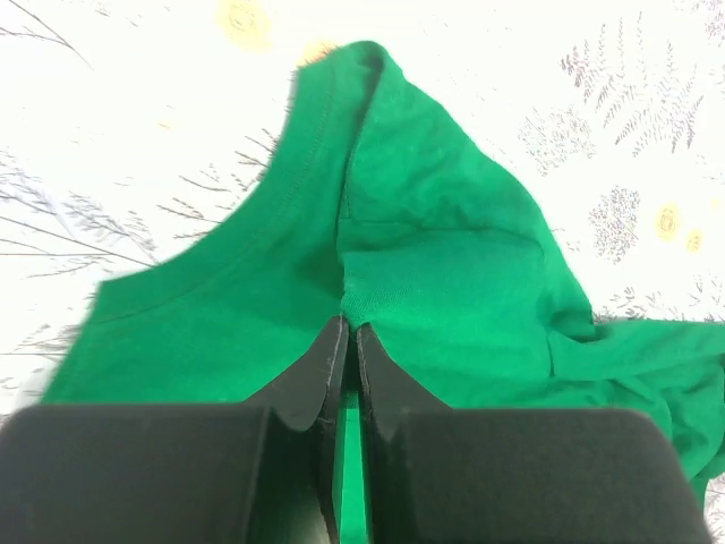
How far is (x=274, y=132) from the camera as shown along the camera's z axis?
24.4cm

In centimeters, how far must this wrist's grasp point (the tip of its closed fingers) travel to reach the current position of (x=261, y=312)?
10.8

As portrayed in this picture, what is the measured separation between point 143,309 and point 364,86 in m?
0.173

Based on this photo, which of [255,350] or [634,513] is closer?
[634,513]

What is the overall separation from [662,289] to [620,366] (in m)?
0.090

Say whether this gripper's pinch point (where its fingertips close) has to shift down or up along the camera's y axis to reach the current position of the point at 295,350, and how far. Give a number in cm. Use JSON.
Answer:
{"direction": "down", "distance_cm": 2.3}

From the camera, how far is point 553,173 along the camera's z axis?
317 millimetres

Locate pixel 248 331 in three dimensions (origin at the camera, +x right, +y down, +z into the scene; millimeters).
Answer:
(-57, 30, 242)

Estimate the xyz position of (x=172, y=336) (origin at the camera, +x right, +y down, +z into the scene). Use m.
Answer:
(-0.095, 0.031, 0.232)

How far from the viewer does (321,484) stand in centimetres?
5.4

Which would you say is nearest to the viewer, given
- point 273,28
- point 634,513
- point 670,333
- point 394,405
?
point 634,513

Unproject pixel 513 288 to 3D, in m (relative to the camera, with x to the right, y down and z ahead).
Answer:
(0.094, 0.007, 0.260)

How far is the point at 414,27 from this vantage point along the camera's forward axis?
26.4 cm

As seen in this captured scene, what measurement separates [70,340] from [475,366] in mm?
231

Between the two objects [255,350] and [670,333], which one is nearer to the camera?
[255,350]

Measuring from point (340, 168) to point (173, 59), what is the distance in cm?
10.1

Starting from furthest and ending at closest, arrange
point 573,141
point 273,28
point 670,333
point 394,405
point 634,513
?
point 670,333 > point 573,141 > point 273,28 > point 394,405 > point 634,513

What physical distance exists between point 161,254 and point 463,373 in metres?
0.193

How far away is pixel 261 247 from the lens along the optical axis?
248 millimetres

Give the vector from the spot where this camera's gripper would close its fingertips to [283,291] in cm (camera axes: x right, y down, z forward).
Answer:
(-3.8, -0.9, 10.1)

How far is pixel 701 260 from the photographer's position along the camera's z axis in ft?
1.278

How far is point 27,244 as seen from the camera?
211mm

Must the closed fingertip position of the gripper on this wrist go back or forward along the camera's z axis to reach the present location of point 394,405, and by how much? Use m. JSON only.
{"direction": "back", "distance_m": 0.070}

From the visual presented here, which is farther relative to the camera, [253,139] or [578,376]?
[578,376]

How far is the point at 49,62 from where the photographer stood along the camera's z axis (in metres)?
0.203

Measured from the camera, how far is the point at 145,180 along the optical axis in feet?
0.737
